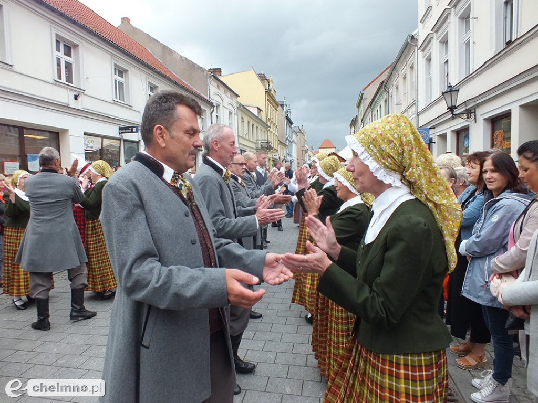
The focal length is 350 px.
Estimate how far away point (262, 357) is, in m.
3.555
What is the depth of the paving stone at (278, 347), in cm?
376.2
